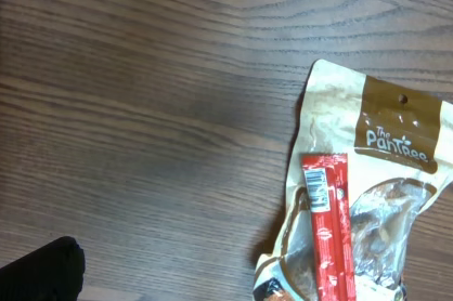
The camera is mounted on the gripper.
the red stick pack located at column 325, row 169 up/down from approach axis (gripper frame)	down: 6.7cm
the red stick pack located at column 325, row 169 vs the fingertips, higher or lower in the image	higher
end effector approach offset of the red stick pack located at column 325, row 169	15.2cm
